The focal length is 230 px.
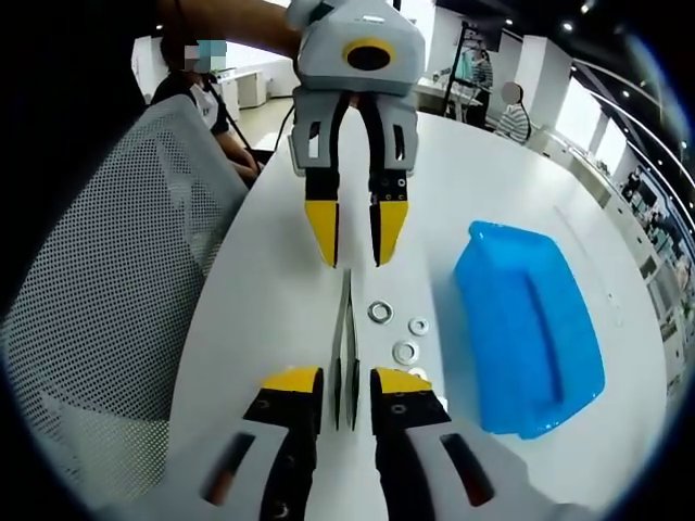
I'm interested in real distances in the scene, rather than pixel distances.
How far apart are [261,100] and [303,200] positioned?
4.250m

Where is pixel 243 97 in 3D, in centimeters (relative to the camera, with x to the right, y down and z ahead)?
(-176.7, -283.8, 279.6)

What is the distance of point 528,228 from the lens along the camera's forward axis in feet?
0.874

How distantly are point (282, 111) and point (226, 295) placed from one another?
3688 mm

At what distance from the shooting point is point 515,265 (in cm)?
20.0

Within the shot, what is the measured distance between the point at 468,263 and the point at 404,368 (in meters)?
0.100

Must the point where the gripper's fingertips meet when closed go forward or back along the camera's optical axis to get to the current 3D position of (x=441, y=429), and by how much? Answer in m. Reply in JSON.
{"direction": "back", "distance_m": 0.070}

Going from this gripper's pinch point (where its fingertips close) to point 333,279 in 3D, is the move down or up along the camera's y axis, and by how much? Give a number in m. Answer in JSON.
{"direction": "up", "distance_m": 0.050}

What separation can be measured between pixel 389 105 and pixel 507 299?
19.9 centimetres

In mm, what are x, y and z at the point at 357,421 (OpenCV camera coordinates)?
(6, 99, 121)

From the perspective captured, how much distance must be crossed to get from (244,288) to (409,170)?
15.6 cm

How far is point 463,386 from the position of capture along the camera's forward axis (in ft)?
0.447

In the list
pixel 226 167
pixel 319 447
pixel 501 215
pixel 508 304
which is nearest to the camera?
pixel 319 447

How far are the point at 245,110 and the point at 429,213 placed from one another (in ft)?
13.952

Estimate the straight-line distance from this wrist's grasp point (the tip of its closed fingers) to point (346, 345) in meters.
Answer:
0.029

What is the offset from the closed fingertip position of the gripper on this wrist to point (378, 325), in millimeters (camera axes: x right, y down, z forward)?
(18, -18, 40)

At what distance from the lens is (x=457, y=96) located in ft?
4.751

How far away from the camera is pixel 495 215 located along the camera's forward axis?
0.893 feet

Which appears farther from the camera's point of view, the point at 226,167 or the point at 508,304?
the point at 226,167

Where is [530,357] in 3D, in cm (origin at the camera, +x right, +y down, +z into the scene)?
(16.3, 8.3, 14.5)

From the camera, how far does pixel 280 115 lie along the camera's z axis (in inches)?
105.28

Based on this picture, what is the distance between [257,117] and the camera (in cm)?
264.1

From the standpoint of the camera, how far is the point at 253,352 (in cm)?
14.4

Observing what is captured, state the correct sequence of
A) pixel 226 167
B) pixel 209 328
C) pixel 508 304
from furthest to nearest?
pixel 226 167, pixel 508 304, pixel 209 328

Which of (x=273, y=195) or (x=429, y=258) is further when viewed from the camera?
(x=273, y=195)

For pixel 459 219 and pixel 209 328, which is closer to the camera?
pixel 209 328

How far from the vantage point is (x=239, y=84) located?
256.4 centimetres
